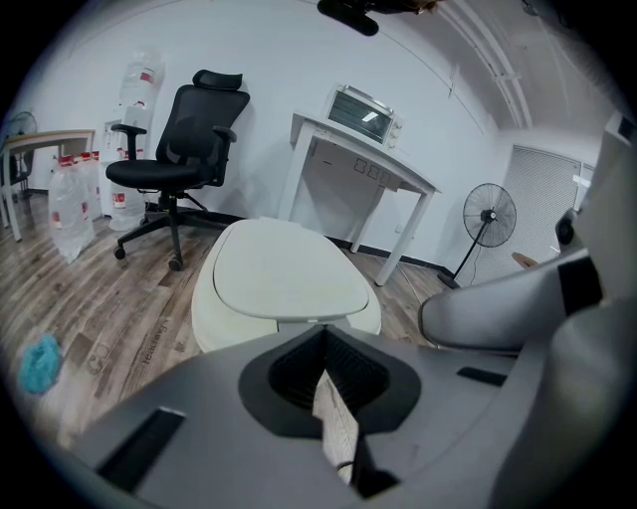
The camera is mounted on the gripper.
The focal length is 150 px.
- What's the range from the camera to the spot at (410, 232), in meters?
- 0.83 m
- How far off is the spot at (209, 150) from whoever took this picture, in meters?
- 0.67 m
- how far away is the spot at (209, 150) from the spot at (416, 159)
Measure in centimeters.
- 164 cm
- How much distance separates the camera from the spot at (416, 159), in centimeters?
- 112 cm
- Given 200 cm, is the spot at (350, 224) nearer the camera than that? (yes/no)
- Yes
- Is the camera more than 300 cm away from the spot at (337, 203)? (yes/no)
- No
